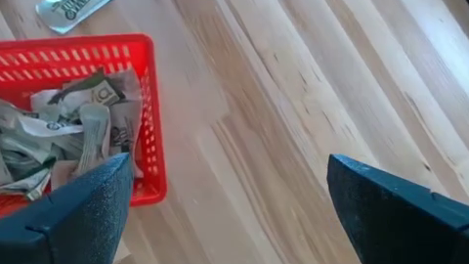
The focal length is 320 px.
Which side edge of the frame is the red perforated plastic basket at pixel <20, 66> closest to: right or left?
left
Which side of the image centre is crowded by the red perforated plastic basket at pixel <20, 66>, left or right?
left
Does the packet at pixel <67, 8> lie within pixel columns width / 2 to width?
no
